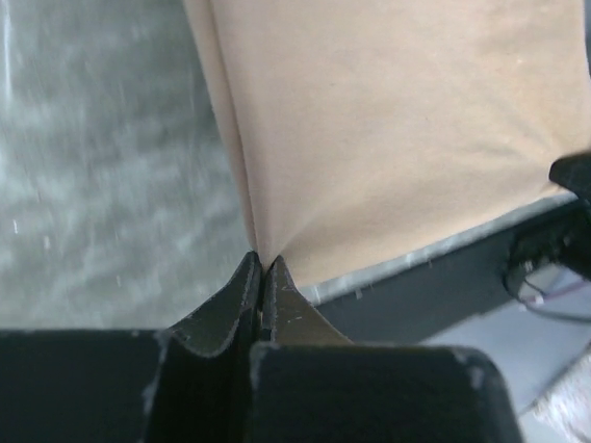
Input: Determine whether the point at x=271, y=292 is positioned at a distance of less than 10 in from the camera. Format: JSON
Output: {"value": true}
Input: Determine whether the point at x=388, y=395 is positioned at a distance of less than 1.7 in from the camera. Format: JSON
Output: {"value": true}
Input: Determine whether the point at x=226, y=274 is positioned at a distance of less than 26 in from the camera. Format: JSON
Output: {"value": true}
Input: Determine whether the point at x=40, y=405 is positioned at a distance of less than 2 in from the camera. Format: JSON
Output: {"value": true}
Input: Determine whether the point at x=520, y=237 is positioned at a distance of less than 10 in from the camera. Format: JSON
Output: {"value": false}
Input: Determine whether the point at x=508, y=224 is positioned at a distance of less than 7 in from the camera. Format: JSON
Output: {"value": false}
